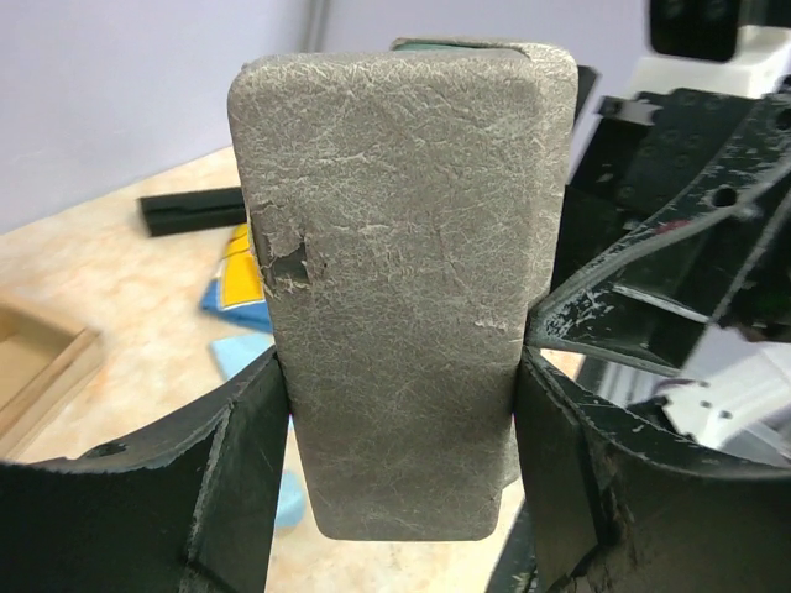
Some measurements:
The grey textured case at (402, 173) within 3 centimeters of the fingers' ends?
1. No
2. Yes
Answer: 1
